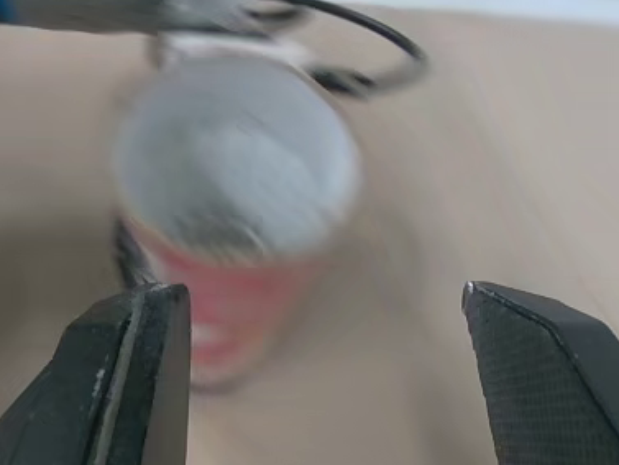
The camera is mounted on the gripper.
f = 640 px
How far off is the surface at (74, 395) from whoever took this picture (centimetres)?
Roughly 6.4 centimetres from the viewpoint.
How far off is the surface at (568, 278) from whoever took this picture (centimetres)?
Roughly 37.6 centimetres from the viewpoint.
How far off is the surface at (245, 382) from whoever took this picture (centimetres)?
Roughly 28.5 centimetres from the viewpoint.
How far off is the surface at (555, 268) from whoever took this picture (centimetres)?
Roughly 38.1 centimetres from the viewpoint.
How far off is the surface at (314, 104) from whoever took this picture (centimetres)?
Roughly 20.4 centimetres from the viewpoint.
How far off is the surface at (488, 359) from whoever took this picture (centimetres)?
Roughly 9.9 centimetres from the viewpoint.
